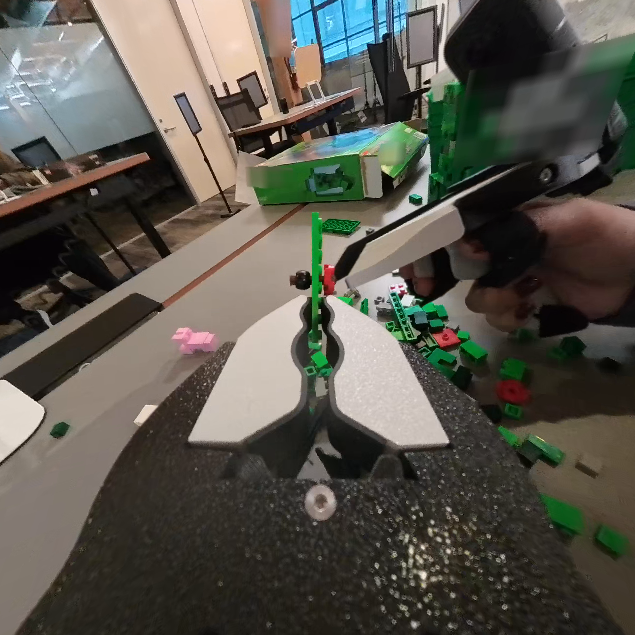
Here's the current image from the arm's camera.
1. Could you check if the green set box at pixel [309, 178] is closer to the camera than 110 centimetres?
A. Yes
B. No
A.
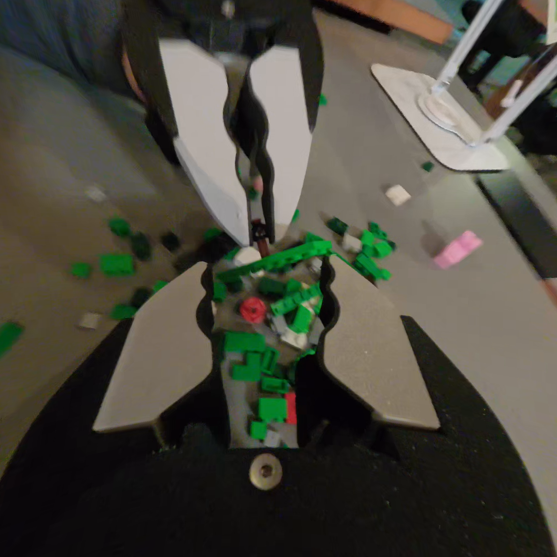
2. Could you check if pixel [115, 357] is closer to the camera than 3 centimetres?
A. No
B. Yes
A.
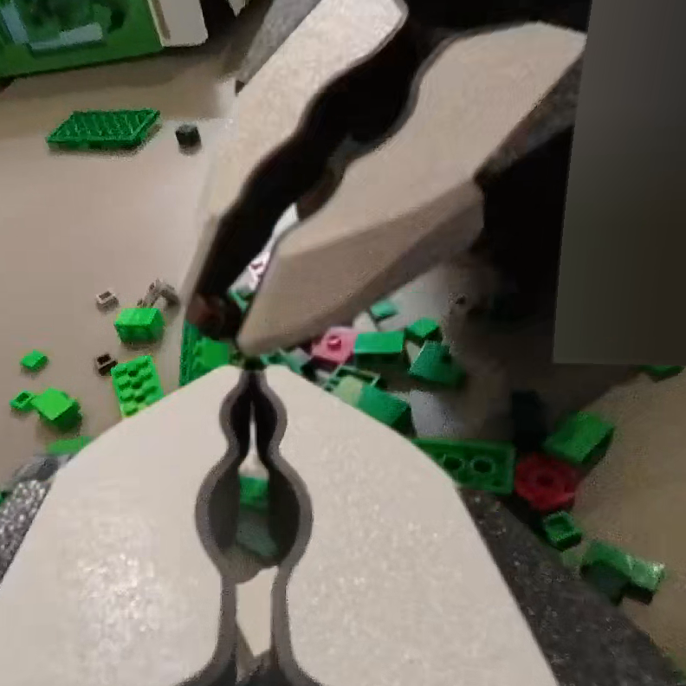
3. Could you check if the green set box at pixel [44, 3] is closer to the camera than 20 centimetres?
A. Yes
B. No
B.
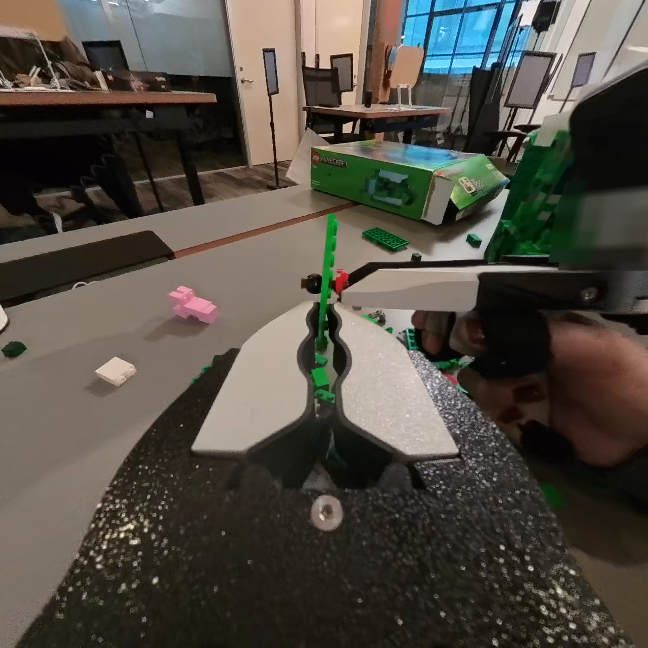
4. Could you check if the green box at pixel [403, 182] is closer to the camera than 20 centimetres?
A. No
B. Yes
A.
